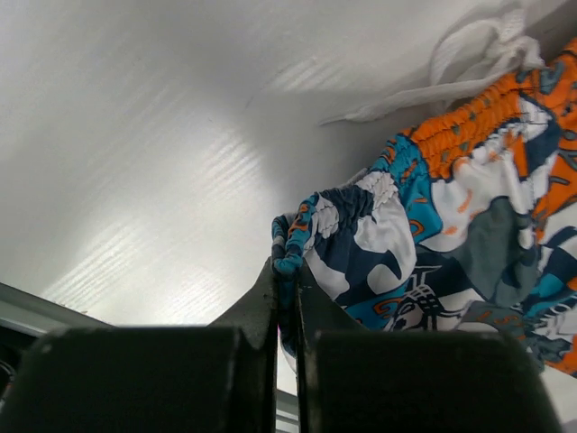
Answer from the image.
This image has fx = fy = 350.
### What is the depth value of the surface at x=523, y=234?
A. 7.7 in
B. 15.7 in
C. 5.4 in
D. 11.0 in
A

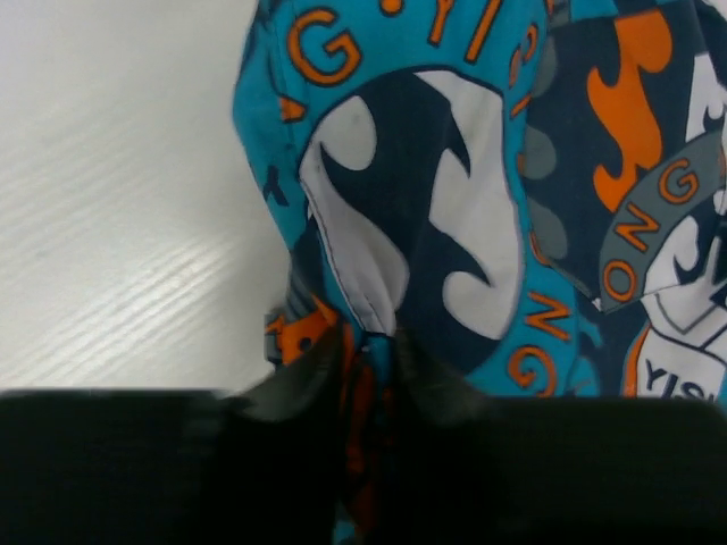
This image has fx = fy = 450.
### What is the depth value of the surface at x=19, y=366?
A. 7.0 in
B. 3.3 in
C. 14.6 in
A

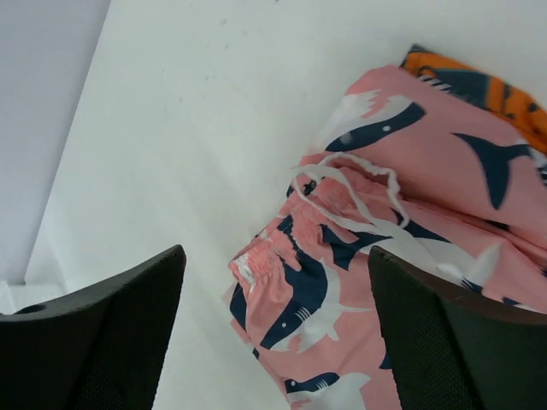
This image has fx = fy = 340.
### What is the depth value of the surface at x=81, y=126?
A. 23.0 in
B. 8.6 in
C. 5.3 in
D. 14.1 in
A

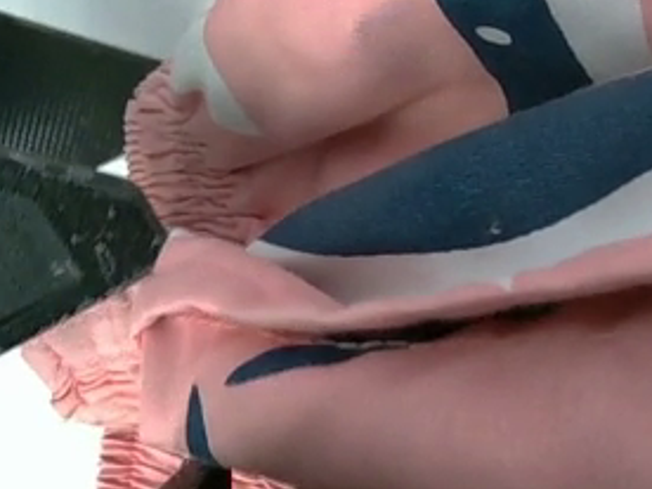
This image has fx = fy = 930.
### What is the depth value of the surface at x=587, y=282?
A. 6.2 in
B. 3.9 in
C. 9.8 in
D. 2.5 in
B

